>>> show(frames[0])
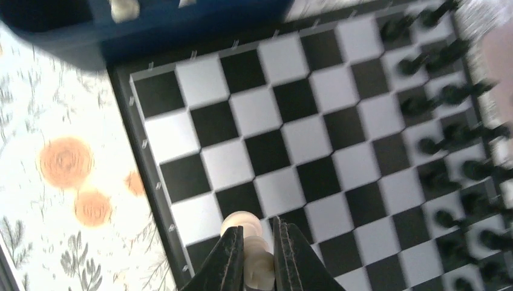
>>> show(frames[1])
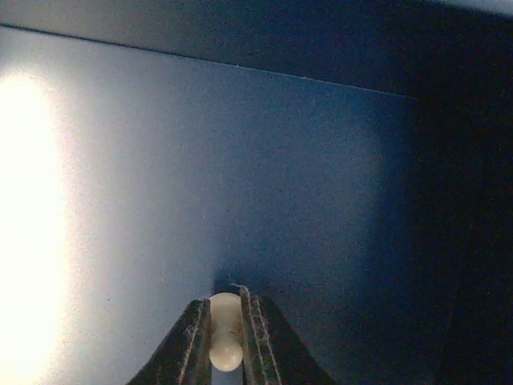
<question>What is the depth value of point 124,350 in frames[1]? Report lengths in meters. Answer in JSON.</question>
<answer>{"value_m": 0.100}</answer>
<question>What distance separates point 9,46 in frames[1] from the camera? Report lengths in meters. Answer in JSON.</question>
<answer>{"value_m": 0.088}</answer>
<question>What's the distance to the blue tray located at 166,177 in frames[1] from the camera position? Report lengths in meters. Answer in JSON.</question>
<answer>{"value_m": 0.096}</answer>
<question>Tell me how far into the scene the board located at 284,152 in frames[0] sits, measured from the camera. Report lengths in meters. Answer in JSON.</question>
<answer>{"value_m": 0.198}</answer>
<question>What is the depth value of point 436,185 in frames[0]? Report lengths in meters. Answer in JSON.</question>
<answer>{"value_m": 0.214}</answer>
